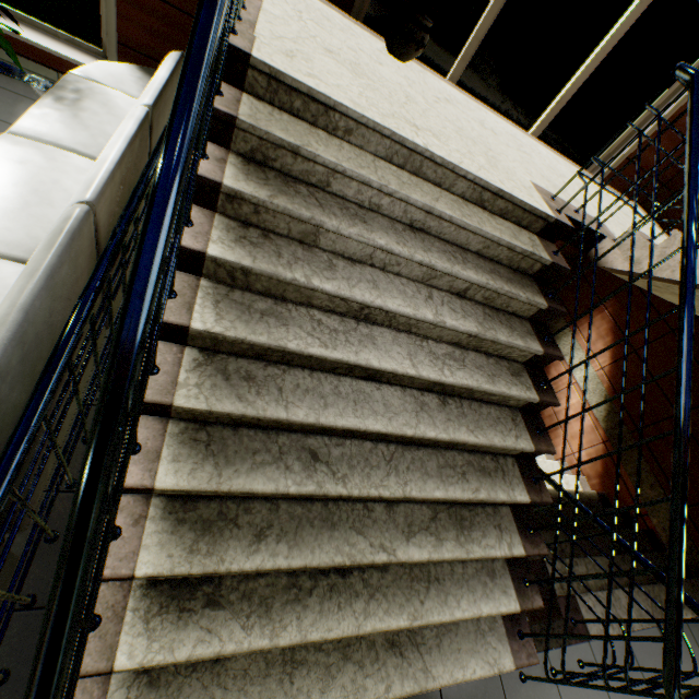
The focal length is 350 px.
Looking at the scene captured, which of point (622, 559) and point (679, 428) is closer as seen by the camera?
point (679, 428)

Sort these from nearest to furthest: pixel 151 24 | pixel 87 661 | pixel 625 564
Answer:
pixel 87 661
pixel 151 24
pixel 625 564

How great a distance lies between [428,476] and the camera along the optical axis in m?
2.07

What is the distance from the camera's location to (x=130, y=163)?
1995 millimetres

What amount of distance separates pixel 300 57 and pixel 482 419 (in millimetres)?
2455

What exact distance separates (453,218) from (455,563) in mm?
2178

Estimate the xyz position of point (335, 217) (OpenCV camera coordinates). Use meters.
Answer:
(-0.07, -0.71, 1.88)

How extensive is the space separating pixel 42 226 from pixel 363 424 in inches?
81.5

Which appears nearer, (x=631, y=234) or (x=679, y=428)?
(x=679, y=428)

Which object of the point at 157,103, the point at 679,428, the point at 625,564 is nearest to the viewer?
the point at 679,428

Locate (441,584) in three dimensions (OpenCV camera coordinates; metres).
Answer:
(0.56, 1.42, 2.11)

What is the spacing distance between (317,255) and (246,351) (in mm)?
651

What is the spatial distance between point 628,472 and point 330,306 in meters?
5.26

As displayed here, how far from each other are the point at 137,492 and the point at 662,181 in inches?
286

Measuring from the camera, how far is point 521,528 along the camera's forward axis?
7.88 feet

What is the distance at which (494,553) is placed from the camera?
219 centimetres

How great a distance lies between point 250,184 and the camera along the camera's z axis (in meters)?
1.70

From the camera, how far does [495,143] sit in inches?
123

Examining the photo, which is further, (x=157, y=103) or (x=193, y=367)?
(x=157, y=103)

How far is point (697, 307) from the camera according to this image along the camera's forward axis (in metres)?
3.38

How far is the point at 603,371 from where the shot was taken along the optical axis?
5398 millimetres

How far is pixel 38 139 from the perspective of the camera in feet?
7.56

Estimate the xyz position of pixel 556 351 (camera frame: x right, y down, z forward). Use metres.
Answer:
(1.52, 0.01, 2.57)
